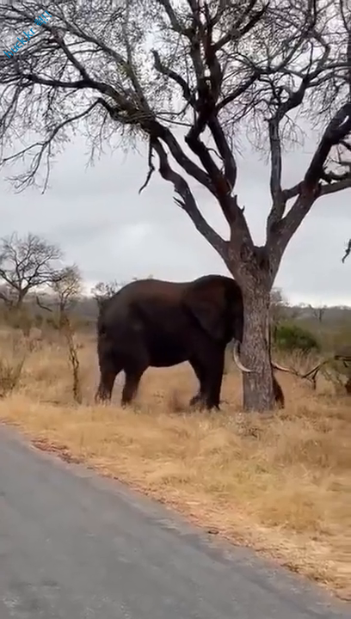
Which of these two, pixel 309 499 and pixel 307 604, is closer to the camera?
pixel 307 604

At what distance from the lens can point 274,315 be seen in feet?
98.3

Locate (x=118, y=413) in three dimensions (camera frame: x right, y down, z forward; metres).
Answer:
(-0.79, 1.44, 12.85)

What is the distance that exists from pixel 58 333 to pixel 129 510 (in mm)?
26036

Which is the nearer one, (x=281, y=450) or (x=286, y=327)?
(x=281, y=450)

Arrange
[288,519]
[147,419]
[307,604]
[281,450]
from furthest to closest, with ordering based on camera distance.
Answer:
[147,419] > [281,450] > [288,519] > [307,604]

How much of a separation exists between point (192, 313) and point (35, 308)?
115 feet

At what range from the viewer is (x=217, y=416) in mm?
13070

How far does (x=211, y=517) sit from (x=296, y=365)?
14.7m

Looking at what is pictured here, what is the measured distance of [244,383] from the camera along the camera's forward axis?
14219mm

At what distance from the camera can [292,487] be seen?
27.1 ft

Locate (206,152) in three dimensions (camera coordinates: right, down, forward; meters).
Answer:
(0.46, -2.32, 13.66)

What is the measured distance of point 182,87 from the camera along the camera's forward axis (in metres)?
13.6

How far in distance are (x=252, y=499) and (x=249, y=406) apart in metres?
6.37

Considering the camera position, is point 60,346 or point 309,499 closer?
point 309,499

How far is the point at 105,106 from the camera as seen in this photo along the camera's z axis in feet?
47.2

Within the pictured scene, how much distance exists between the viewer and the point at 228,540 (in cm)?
664

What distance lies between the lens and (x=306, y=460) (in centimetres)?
996

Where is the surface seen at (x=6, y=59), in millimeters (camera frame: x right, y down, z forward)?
(-2585, -3821, 14141)

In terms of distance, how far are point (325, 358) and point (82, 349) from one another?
27.9 feet

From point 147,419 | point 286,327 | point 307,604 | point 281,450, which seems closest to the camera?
point 307,604

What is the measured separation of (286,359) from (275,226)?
9.21 metres

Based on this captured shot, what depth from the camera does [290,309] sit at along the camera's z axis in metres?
37.0
